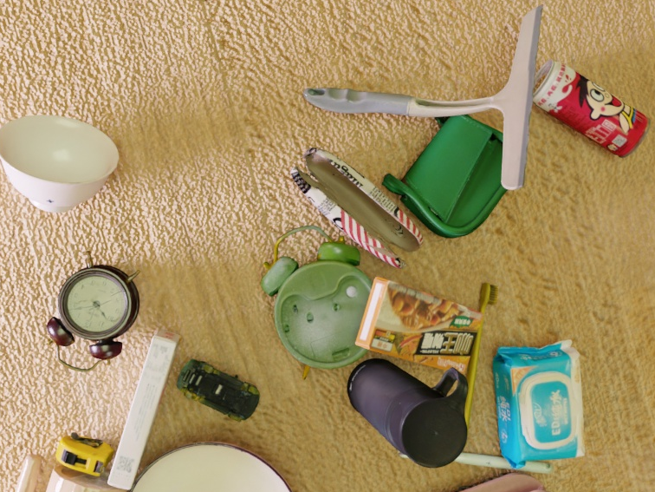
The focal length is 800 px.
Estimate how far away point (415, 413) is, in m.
0.755
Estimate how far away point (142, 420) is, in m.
0.818
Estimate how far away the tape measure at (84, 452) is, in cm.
83.8
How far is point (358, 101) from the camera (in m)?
0.828
